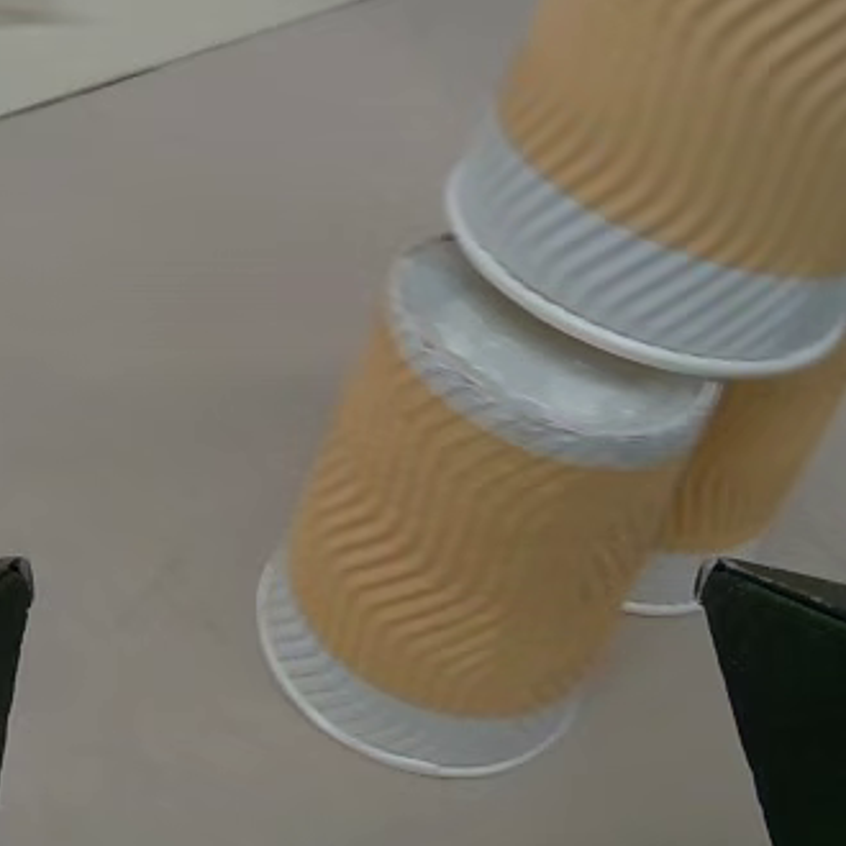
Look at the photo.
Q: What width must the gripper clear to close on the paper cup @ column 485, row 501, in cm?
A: around 5.8 cm
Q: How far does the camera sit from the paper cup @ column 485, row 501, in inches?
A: around 6.1 in
